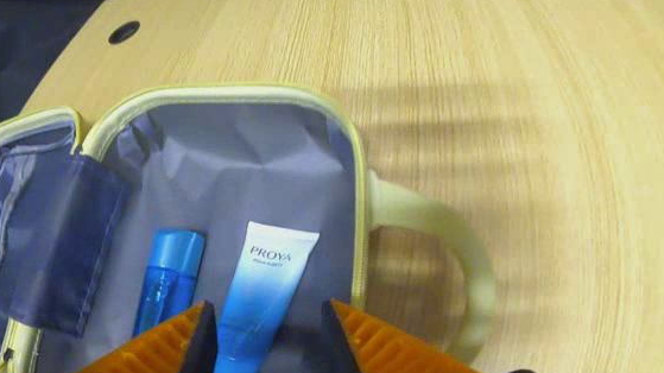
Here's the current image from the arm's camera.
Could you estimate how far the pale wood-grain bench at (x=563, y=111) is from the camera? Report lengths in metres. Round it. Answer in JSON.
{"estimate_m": 0.27}

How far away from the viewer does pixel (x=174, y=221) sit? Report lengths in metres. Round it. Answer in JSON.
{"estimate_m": 0.27}

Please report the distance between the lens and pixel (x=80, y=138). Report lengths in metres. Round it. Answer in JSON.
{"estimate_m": 0.24}

